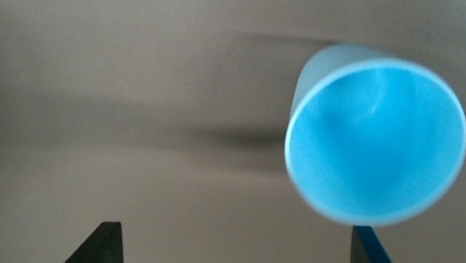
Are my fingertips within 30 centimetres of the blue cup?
Yes.
